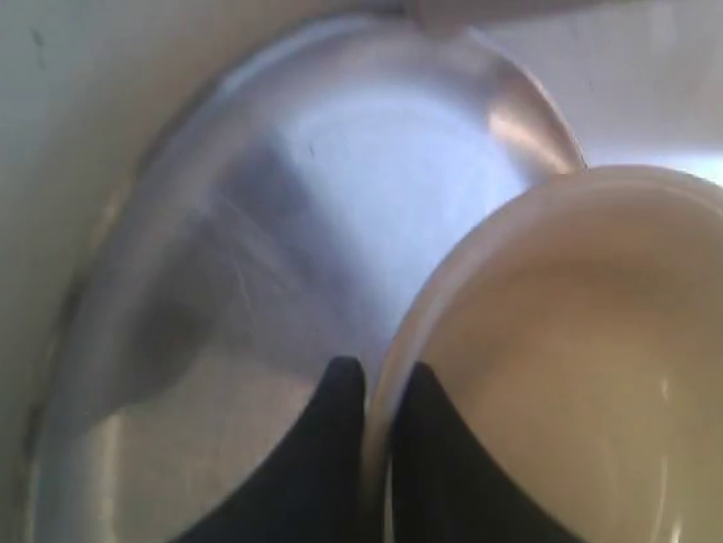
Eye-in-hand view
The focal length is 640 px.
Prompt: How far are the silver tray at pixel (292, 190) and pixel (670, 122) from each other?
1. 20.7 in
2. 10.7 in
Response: 2

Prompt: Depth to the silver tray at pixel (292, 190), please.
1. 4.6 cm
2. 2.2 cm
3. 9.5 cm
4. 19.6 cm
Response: 4

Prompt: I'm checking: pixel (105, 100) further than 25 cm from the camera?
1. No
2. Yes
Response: 1

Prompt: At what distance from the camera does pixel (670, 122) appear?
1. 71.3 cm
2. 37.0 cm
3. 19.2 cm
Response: 2

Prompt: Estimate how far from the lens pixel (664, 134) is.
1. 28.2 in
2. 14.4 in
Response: 2

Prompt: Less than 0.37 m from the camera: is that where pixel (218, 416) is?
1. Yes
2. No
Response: 1

